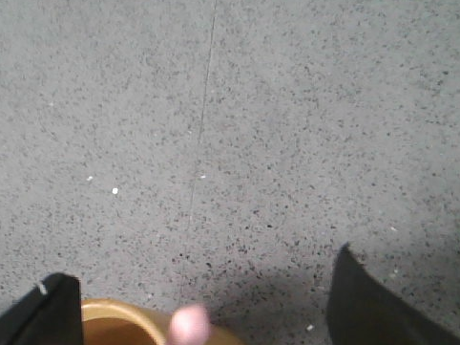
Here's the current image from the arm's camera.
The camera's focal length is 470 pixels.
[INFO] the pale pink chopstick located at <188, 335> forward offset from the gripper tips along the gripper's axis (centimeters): 5.0
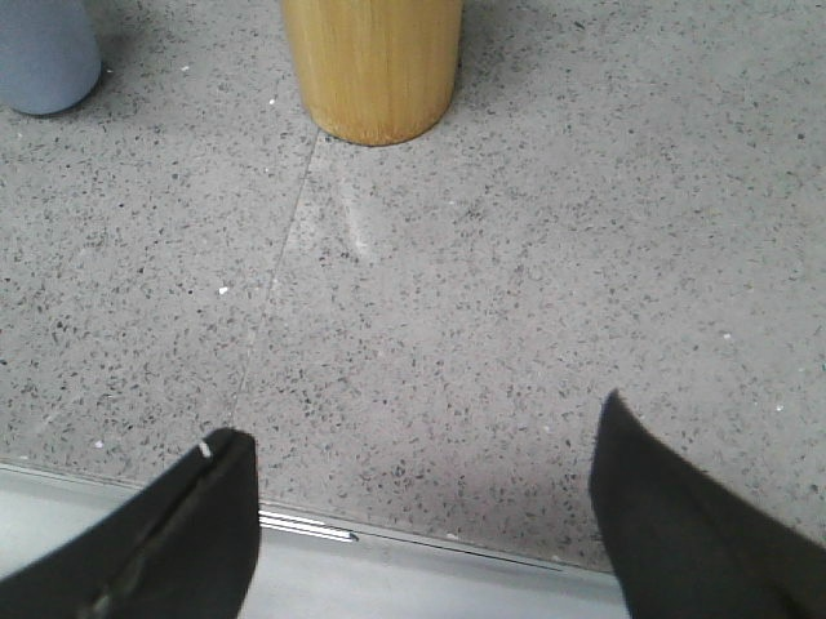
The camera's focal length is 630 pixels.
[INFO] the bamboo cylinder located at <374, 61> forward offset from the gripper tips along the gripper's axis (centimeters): 18.7
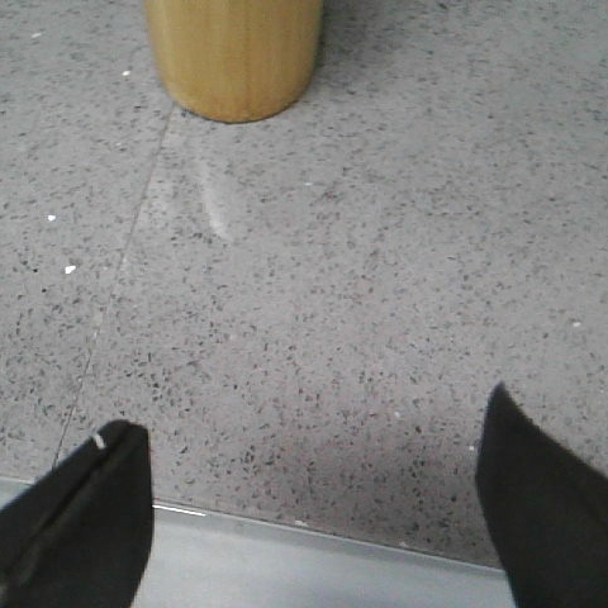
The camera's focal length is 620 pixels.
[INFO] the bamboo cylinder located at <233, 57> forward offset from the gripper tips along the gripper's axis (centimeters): 18.5
